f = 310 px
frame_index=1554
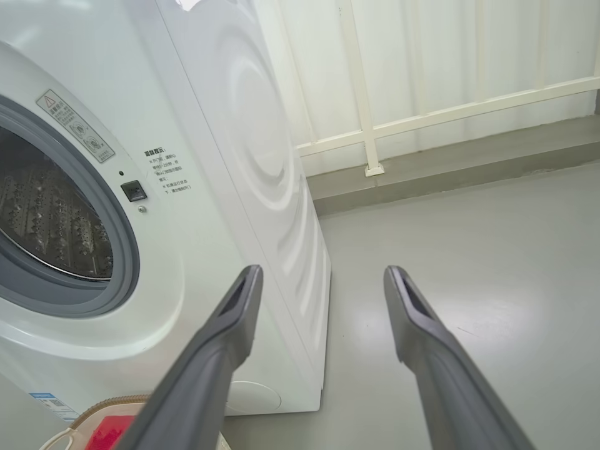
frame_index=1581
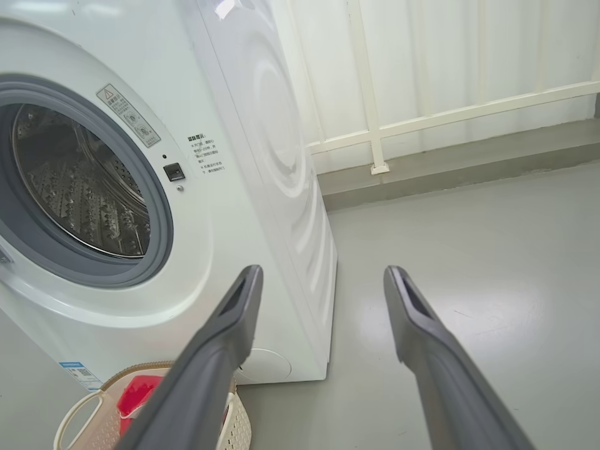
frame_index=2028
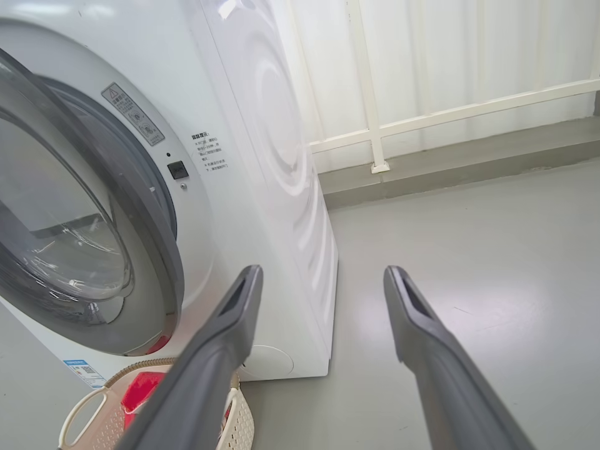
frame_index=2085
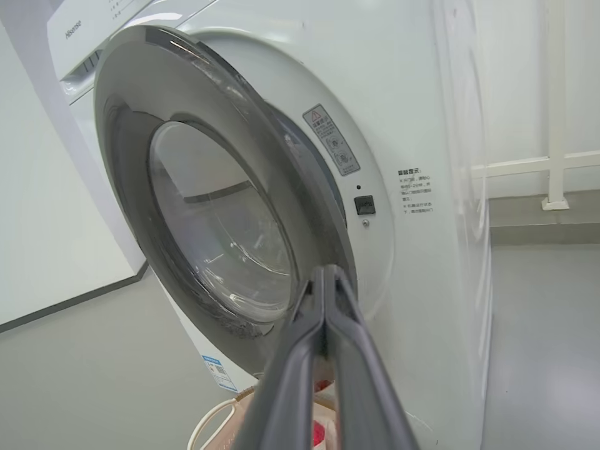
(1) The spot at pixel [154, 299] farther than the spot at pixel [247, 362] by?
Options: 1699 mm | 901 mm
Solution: 901 mm
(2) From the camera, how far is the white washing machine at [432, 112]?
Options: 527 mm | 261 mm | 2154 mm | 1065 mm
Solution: 261 mm
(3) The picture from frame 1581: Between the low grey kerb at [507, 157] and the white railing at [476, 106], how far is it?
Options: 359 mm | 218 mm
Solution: 218 mm
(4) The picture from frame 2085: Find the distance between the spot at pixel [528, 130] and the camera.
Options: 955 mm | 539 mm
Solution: 955 mm
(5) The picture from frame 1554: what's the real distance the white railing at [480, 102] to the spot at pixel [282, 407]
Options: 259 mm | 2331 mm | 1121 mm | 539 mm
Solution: 1121 mm
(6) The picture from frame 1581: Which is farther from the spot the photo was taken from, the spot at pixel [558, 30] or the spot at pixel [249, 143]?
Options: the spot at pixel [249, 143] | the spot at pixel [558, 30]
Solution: the spot at pixel [558, 30]
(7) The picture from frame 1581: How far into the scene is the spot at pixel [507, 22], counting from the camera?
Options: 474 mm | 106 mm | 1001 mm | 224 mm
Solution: 1001 mm
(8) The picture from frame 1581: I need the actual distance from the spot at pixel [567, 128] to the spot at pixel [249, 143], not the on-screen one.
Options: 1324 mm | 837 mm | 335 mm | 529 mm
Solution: 1324 mm
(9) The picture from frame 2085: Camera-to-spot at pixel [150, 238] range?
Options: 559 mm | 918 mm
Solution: 559 mm
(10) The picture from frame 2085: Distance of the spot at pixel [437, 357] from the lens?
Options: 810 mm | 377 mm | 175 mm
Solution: 377 mm
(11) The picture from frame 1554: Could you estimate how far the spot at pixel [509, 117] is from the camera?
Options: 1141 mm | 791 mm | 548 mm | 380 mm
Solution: 1141 mm
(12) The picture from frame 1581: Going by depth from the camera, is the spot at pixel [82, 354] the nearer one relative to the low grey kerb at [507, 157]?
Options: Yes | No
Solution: Yes
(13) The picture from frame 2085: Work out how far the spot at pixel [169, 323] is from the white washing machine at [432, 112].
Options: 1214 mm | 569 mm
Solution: 1214 mm
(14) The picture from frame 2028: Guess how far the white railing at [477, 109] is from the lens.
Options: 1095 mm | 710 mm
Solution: 1095 mm
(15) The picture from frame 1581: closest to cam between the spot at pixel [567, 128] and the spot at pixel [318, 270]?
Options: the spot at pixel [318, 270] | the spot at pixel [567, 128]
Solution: the spot at pixel [318, 270]
